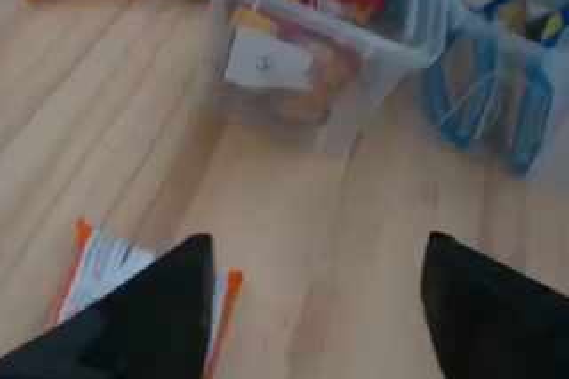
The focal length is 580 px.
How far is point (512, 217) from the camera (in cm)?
55.9
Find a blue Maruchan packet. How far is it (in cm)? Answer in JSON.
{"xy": [548, 82], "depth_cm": 49.8}
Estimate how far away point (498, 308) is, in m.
0.076
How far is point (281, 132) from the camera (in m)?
0.523
